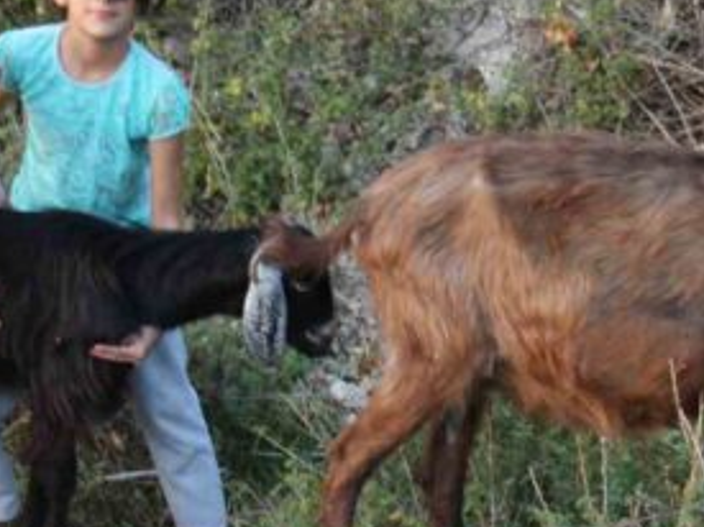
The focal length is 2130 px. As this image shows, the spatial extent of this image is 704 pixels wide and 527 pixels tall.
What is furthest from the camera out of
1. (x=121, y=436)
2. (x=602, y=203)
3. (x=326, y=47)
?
(x=326, y=47)

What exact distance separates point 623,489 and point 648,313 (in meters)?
1.08

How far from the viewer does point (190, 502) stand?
21.3ft

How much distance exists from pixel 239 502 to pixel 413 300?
160cm

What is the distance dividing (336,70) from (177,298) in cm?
263

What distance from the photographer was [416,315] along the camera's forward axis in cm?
563

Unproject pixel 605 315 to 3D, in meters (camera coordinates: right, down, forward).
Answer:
(0.66, 0.14, 5.58)

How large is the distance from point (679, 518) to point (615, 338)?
0.50 m

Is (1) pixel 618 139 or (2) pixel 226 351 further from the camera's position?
(2) pixel 226 351

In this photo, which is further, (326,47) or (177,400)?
(326,47)

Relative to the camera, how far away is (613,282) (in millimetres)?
5572

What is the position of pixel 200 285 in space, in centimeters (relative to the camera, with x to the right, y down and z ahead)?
(-43, 6, 606)

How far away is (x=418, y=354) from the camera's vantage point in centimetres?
566

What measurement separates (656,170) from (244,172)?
2820 mm

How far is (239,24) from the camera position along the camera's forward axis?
9093 mm

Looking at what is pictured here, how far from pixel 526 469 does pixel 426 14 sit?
253 cm

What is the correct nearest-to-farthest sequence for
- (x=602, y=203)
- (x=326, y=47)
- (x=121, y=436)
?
1. (x=602, y=203)
2. (x=121, y=436)
3. (x=326, y=47)

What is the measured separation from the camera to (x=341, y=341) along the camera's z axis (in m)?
7.66

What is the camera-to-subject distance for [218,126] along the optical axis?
8.32 meters

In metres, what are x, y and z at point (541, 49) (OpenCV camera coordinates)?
(0.73, -0.83, 8.26)

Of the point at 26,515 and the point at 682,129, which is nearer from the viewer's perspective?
the point at 26,515

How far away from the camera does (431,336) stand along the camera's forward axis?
221 inches

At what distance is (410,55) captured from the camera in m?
8.56
